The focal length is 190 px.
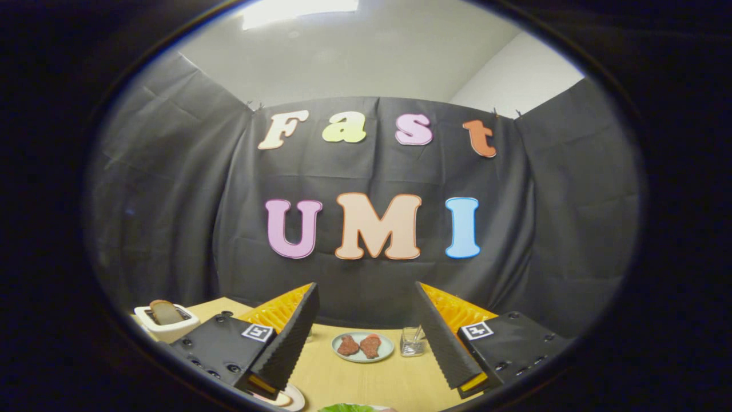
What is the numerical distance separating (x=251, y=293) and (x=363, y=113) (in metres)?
1.23

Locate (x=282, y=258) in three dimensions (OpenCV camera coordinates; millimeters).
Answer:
(-393, 233, 749)

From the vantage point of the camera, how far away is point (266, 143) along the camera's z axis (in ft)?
2.90

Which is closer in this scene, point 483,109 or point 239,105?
point 239,105

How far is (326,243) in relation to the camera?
2.468 feet

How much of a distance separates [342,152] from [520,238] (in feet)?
3.19

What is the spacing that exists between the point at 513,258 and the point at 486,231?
22.1 centimetres

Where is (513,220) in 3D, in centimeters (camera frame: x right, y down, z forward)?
(66.5, 3.6, 69.5)

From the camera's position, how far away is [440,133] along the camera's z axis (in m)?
0.83

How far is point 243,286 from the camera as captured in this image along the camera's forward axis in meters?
0.72

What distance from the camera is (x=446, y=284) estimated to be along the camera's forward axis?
2.269 ft

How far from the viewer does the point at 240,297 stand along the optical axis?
2.293 ft

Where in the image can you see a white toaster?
(166, 323)

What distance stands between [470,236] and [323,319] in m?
0.77

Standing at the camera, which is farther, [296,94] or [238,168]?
[296,94]

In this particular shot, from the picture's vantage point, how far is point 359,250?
73.3 cm

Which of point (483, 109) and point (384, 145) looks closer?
point (384, 145)

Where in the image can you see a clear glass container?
[412,342]

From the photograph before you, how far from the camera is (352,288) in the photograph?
28.17 inches

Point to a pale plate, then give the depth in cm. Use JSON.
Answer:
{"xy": [362, 347], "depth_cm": 45.5}

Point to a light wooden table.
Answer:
(366, 377)
